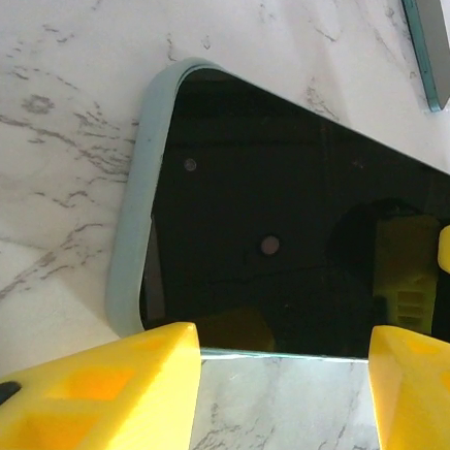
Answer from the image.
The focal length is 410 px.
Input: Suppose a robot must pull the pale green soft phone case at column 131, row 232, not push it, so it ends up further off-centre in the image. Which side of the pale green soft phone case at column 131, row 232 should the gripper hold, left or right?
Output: Left.
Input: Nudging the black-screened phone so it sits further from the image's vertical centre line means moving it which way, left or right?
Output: Right.
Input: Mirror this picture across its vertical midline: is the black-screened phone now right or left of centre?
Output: Left.
